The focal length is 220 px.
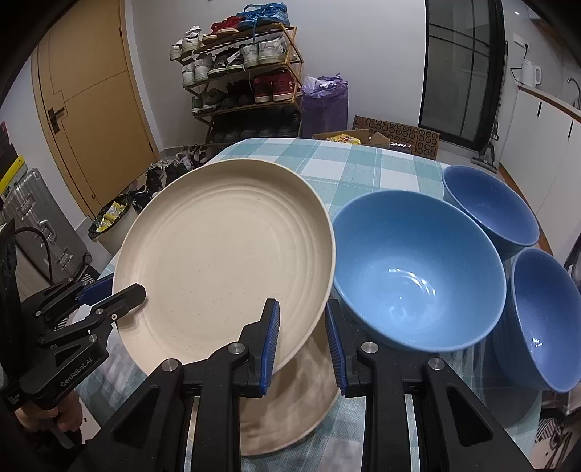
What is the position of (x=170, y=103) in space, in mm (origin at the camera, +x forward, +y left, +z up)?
(1315, 1081, 1227)

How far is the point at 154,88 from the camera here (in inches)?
47.44

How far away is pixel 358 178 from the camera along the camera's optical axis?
386 mm

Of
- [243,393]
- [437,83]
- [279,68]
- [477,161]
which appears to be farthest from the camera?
[477,161]

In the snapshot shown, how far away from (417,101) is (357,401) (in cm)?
129.1

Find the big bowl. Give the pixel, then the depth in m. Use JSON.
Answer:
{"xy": [417, 268], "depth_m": 0.230}

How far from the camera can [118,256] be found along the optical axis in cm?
15.7

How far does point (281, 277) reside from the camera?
156mm

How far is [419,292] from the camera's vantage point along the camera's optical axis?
8.56 inches

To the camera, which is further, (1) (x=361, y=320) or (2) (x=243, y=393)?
(1) (x=361, y=320)

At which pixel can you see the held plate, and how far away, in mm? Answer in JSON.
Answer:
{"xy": [225, 250], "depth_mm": 173}

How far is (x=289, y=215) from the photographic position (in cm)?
17.4

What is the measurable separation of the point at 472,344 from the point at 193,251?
0.23 meters

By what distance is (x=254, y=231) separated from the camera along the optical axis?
6.99 inches

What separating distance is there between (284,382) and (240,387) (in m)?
0.10

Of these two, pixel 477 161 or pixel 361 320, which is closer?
pixel 361 320

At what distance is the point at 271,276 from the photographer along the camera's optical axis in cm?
15.8

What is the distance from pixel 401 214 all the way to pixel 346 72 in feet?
3.66

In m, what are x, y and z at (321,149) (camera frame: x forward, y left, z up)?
(0.478, -0.047, 0.234)
